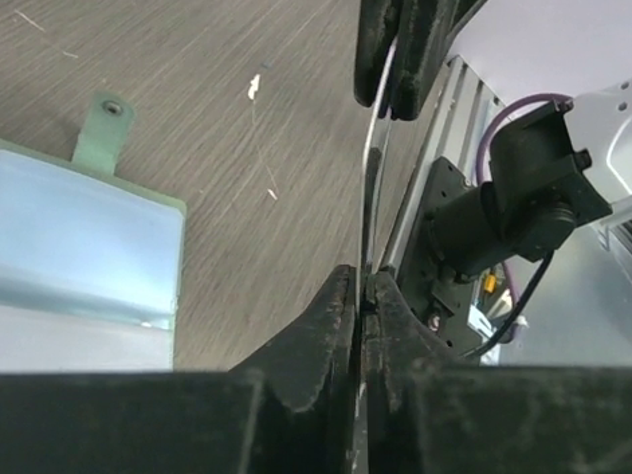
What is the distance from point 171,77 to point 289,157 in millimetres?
96

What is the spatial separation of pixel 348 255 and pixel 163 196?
0.465 ft

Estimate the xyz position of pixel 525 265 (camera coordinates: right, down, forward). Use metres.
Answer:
(0.211, 0.029, 0.568)

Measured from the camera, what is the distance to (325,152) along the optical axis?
0.447 meters

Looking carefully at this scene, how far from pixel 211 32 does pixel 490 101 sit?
393mm

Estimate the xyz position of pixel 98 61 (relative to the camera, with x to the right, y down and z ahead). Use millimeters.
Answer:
(-127, -104, 348)

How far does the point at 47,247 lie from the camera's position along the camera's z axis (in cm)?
27.1

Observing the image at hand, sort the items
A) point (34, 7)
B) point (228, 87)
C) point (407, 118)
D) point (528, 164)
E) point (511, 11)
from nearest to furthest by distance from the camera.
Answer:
point (407, 118)
point (34, 7)
point (528, 164)
point (228, 87)
point (511, 11)

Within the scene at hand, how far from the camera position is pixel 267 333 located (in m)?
0.342

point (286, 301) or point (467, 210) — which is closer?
point (286, 301)

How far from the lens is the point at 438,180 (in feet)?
1.695

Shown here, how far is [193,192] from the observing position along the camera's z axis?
351 mm

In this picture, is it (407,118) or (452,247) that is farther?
(452,247)

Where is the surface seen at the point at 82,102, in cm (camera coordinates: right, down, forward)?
(-12.8, -7.4, 32.9)

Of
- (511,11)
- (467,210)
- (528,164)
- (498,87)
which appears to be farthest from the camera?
(498,87)

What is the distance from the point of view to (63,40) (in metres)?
0.339

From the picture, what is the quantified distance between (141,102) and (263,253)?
0.382ft

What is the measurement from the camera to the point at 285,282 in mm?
367

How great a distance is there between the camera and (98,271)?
28.3cm

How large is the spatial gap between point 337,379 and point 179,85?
33.6 centimetres

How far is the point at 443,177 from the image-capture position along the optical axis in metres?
0.522

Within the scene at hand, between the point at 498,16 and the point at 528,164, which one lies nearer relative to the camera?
the point at 528,164

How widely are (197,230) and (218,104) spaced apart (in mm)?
101
